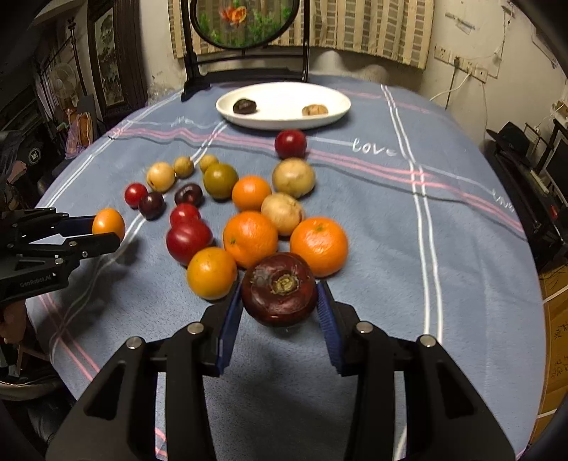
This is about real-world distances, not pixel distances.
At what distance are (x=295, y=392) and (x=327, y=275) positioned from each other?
0.296 feet

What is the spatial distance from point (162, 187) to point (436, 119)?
0.578 m

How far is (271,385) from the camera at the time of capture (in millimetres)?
119

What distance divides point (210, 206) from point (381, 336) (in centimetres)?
20.6

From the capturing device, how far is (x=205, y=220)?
21.4 cm

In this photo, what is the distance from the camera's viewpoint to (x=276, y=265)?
11.4cm

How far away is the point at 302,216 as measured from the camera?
0.599 ft

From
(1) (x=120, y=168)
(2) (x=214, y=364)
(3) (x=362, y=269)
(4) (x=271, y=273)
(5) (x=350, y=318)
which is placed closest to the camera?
(2) (x=214, y=364)

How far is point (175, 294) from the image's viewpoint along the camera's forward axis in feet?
0.524

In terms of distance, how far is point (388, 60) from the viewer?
0.743 metres

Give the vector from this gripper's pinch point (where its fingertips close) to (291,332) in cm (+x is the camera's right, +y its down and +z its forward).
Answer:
(0.6, 3.5, 1.5)

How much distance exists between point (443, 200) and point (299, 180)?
181 millimetres

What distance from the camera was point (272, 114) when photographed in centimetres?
36.7

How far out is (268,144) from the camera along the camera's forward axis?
0.982 feet

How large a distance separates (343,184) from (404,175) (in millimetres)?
91

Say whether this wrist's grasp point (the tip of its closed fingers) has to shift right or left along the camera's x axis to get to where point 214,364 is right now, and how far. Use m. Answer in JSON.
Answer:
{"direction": "left", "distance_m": 0.024}

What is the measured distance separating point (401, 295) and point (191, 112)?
1.652 feet

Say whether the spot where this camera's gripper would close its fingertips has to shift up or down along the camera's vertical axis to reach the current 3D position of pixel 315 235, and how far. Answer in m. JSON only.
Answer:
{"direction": "up", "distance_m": 0.034}

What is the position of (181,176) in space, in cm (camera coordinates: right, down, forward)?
(-13.0, -7.2, 25.7)

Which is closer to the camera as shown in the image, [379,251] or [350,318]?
[350,318]

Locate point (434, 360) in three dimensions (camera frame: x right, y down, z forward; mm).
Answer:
(53, 44, 51)

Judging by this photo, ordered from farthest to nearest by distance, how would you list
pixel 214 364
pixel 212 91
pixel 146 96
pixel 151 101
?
pixel 146 96, pixel 151 101, pixel 212 91, pixel 214 364

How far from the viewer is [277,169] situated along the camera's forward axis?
0.730 feet

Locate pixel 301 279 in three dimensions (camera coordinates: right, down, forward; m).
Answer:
(0.011, 0.024, 0.110)

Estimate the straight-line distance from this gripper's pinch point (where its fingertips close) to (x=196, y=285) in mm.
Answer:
61

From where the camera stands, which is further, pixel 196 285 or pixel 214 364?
pixel 196 285

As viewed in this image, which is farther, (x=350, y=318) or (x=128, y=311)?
(x=128, y=311)
